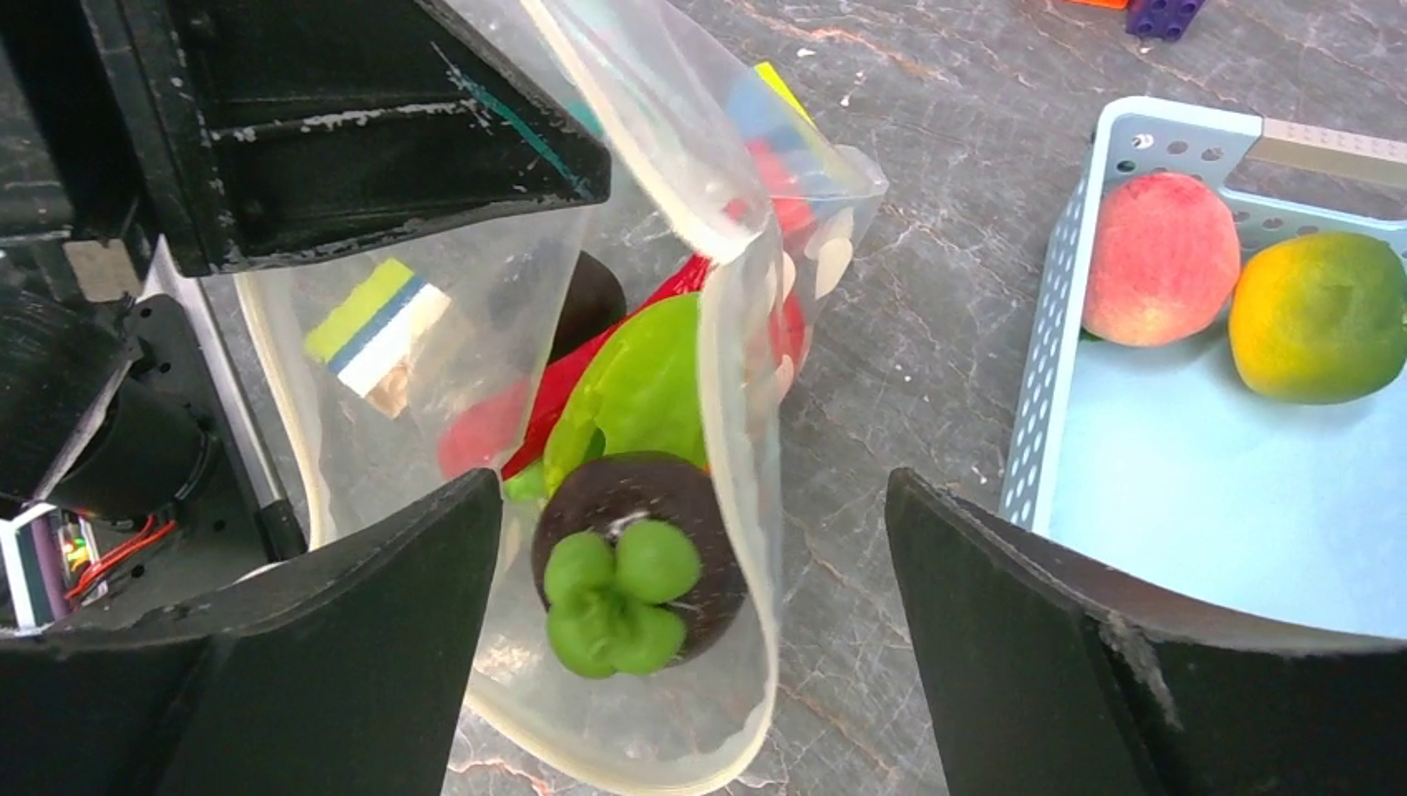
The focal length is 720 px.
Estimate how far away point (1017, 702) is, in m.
0.088
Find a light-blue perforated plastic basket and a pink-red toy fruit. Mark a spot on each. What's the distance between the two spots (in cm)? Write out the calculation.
Light-blue perforated plastic basket: pixel (1228, 493), depth: about 32.3 cm
Pink-red toy fruit: pixel (1165, 266), depth: about 30.1 cm
Difference across the image: about 10.8 cm
Depth difference = 32.3 - 30.1 = 2.2 cm
Total distance = sqrt(difference across the image^2 + depth difference^2) = sqrt(10.8^2 + 2.2^2) = 11.0 cm
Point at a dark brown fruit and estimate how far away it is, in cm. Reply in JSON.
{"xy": [647, 485], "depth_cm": 20.8}
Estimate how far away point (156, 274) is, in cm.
40.6
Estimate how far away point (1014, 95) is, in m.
0.424
